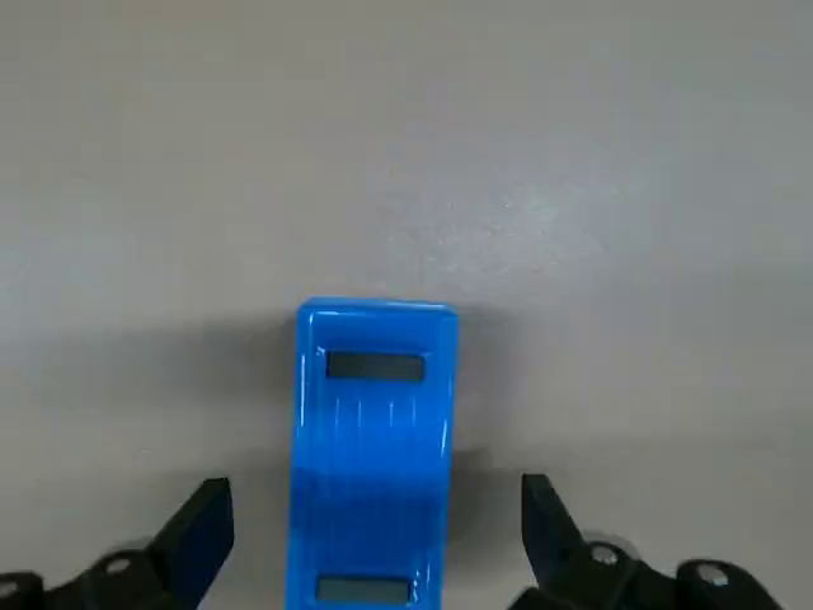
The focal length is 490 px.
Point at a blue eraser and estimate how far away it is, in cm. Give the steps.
Position in the image: (376, 361)
Edges: (292, 452), (450, 459)
Span in pixels = √((450 - 292)² + (459 - 452)²) = 158 px
True span ≈ 4.9 cm
Depth = focal length · true span / span in pixels = 490 · 4.9 / 158 = 15.2 cm
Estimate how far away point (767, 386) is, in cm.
18.2
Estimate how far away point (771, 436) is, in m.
0.183
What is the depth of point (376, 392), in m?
0.150
